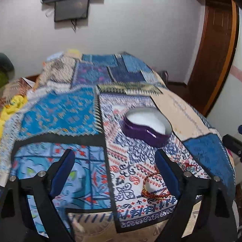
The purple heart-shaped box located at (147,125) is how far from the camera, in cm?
20.4 cm
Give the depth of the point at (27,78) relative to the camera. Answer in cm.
69.8 cm
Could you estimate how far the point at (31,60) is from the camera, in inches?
39.4 in
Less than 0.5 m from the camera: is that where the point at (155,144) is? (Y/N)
Y
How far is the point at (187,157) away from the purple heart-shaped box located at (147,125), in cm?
10.8 cm
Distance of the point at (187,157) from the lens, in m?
0.196 m
